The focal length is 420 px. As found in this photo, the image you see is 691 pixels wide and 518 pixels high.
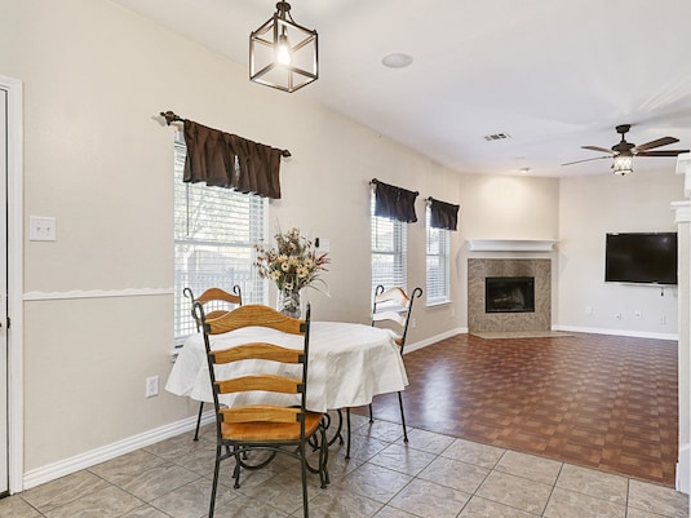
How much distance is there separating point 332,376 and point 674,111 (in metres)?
4.47

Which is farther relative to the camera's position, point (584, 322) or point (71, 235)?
point (584, 322)

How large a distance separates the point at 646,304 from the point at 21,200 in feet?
26.3

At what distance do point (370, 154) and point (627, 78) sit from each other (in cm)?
250

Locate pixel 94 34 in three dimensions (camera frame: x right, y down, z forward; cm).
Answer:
(-147, -131, 251)

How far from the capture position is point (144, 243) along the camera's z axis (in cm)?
273

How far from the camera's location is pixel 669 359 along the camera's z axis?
17.1ft

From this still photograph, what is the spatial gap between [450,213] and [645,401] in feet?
12.0

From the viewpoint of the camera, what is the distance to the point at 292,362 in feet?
5.62

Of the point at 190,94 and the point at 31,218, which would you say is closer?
the point at 31,218

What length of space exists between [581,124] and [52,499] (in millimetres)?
5481

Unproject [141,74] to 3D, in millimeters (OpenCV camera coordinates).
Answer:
(-1300, -1176, 2727)

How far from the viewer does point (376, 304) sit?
3.59 meters

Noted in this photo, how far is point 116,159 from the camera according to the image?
2603mm

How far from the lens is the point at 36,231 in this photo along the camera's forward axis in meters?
2.25

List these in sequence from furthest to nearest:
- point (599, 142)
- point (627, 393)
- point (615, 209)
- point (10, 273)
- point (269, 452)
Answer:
1. point (615, 209)
2. point (599, 142)
3. point (627, 393)
4. point (269, 452)
5. point (10, 273)

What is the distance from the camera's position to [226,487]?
2.16 m

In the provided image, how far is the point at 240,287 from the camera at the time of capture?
11.3 feet

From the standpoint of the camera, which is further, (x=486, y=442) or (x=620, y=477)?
(x=486, y=442)

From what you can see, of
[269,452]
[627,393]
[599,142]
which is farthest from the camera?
[599,142]

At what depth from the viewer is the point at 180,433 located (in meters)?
2.87

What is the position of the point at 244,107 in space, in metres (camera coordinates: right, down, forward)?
(-0.80, -1.20, 3.39)

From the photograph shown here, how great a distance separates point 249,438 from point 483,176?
21.6 ft
